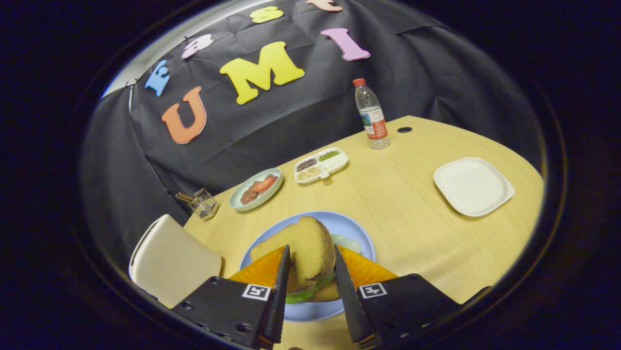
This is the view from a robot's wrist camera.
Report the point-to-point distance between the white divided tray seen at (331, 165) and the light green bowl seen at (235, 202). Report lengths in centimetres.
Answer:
Around 32.7 cm, point to point.
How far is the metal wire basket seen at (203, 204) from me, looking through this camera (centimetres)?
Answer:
Around 44.5 cm.
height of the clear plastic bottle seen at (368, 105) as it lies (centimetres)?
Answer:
It stands 22.3 cm high.
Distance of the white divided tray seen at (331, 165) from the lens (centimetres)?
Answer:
The depth is 42.7 cm.
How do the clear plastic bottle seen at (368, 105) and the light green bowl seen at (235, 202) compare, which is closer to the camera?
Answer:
The clear plastic bottle is nearer the lens.
